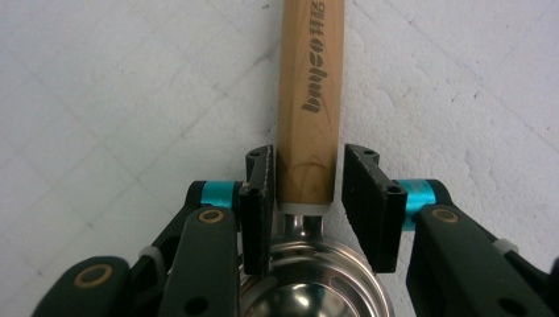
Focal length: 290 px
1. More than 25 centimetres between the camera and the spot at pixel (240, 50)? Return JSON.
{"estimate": false}
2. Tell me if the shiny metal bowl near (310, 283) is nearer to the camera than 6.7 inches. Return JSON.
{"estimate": true}
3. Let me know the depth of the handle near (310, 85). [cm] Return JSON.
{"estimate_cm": 8.3}
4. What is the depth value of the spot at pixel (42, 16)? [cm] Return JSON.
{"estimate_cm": 11.6}
